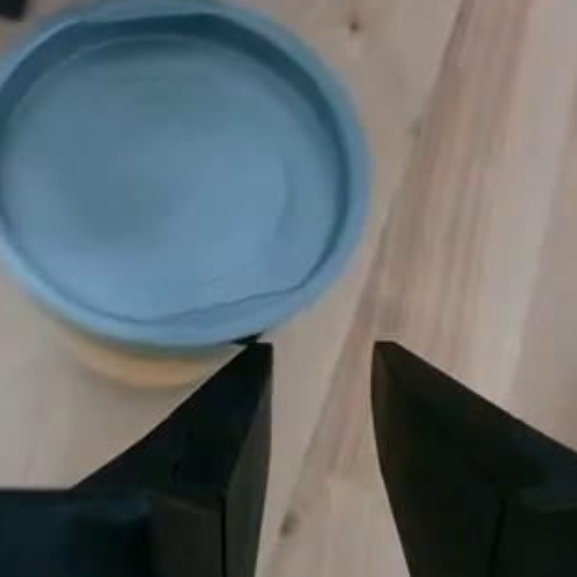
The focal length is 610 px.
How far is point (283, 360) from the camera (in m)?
0.15
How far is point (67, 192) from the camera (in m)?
0.09
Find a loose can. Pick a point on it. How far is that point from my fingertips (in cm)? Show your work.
Where the fingertips would meet: at (317, 364), depth ≈ 11.0 cm
Loose can: at (168, 179), depth ≈ 9.8 cm
Ahead = object depth − fingertip depth = 9.8 − 11.0 = -1.2 cm
Right of the fingertips ≈ -2.5 cm
Down from the fingertips ≈ -3.2 cm
Distance = √(ahead² + right² + down²) = √((-1.2)² + (-2.5)² + (-3.2)²) = 4.2 cm
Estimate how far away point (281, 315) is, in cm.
9.4
